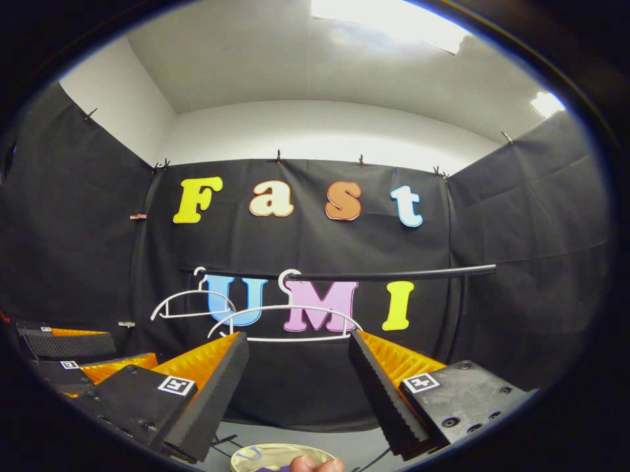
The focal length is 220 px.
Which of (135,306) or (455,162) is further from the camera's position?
(455,162)

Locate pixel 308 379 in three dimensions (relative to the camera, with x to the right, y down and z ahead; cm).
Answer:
(-1.1, 81.0, 82.2)

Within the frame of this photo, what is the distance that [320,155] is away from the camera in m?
1.222

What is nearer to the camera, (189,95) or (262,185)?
(262,185)

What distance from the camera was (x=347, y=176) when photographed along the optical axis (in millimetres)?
1151

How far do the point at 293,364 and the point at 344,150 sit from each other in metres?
1.509

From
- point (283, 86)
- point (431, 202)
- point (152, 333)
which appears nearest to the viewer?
point (152, 333)

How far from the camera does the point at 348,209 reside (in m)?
1.091

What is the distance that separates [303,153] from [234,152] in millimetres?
663

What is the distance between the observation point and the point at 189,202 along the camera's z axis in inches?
39.10

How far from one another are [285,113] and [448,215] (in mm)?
1707

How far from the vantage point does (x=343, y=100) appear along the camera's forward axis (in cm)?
180.5

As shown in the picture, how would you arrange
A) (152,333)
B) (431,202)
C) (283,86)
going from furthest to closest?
(283,86) → (431,202) → (152,333)

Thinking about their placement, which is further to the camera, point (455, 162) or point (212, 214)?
point (455, 162)

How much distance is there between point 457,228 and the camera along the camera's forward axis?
1.090 metres

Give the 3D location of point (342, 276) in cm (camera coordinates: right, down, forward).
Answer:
(5.5, 9.0, 40.8)

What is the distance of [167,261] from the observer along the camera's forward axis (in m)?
0.897

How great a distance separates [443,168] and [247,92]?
6.653 ft

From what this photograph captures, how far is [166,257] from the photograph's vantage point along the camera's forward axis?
0.903 meters

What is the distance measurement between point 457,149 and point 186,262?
103.48 inches

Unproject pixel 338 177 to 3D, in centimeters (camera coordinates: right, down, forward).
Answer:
(14.0, -37.6, 114.4)

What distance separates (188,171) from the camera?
104.9 centimetres

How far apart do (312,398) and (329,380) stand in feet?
0.527
